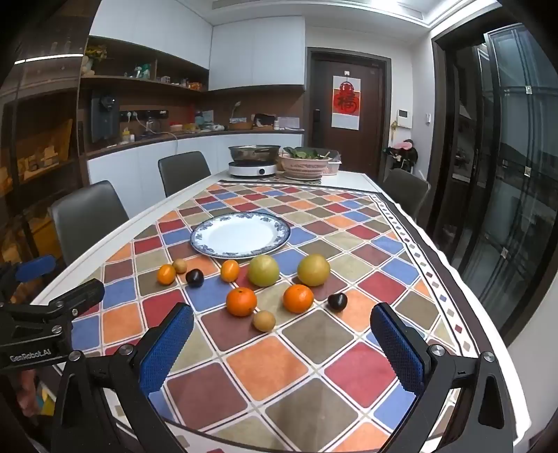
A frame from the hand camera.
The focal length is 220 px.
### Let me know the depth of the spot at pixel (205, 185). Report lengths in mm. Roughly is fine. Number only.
869

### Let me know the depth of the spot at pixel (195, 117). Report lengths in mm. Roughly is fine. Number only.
2135

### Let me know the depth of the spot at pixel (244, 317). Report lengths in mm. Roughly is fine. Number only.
269

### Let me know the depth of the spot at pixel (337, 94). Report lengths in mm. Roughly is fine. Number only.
2039

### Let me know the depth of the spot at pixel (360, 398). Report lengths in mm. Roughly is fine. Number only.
165

